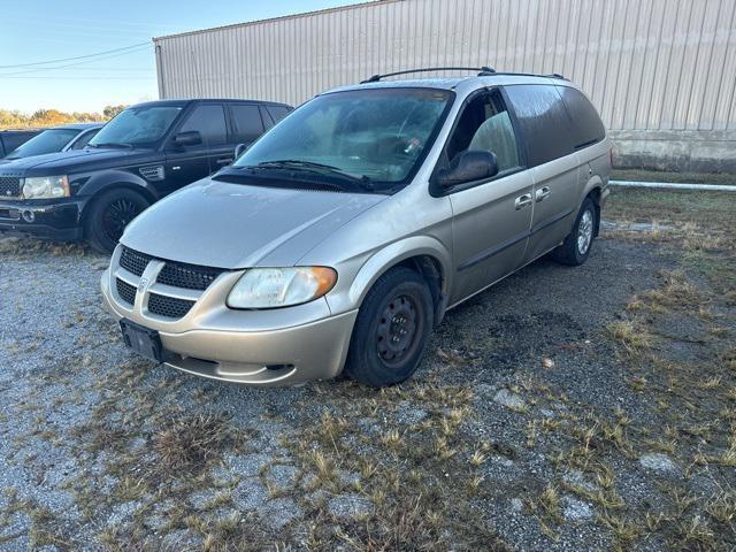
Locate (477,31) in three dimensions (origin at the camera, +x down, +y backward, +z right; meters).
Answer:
(-6.27, -13.64, 2.82)

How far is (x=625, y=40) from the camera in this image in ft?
39.2

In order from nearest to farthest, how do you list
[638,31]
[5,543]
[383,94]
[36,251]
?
1. [5,543]
2. [383,94]
3. [36,251]
4. [638,31]

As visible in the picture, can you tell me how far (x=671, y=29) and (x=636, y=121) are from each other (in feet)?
6.41

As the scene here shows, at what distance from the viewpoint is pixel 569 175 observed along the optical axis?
14.9 ft

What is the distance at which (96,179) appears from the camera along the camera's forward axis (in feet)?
19.0

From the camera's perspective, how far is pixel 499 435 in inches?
104

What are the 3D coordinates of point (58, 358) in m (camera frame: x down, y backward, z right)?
(0.55, -3.55, -2.07)

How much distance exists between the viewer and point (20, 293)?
485 centimetres

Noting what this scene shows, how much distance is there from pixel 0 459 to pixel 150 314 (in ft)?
3.12

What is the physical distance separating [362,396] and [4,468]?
176 centimetres

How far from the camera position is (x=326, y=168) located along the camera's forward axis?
129 inches

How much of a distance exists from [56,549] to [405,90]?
318cm

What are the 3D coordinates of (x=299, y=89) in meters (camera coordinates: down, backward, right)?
(-5.91, -16.81, -2.16)

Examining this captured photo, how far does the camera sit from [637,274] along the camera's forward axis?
16.6 feet

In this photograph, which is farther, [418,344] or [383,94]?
[383,94]

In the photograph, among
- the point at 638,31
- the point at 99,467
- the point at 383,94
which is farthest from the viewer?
the point at 638,31

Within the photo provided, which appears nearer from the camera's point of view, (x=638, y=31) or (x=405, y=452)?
(x=405, y=452)

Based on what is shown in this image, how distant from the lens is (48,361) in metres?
3.51

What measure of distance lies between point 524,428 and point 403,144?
5.86ft

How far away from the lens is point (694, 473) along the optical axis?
2.37 m

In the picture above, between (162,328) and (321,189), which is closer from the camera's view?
(162,328)

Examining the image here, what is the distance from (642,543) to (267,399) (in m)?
1.92
